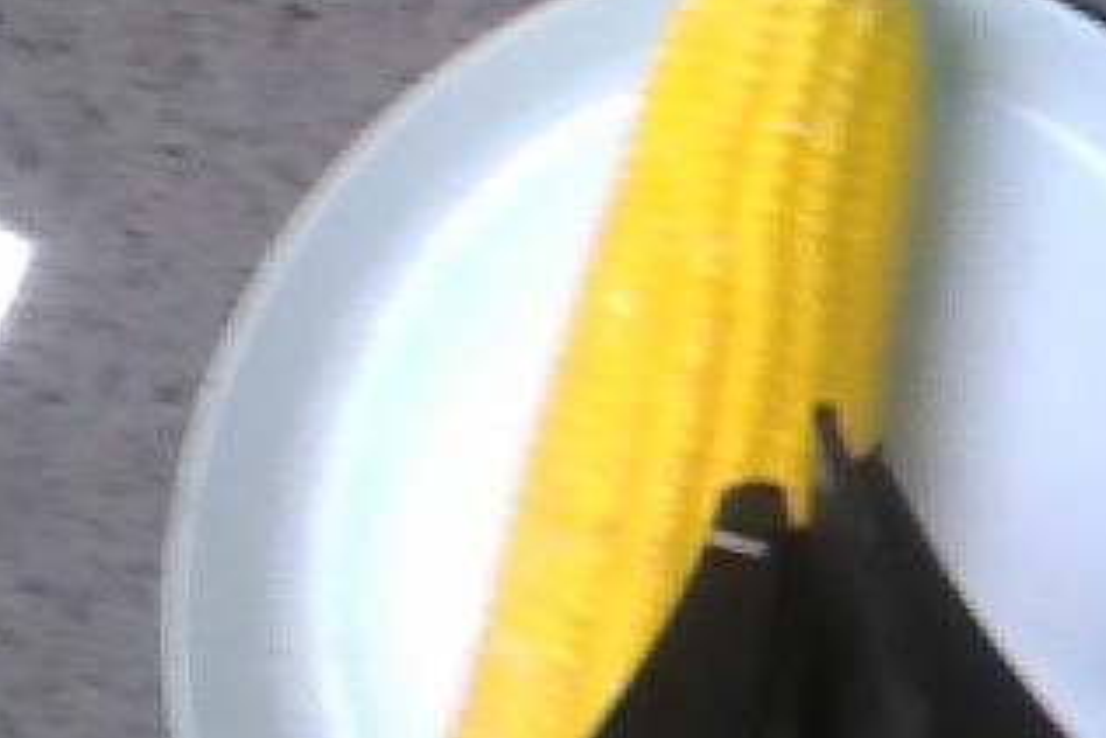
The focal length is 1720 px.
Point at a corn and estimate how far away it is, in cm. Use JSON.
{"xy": [740, 285], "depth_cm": 22.4}
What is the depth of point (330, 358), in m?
0.289
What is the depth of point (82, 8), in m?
0.339
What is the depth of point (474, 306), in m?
0.291
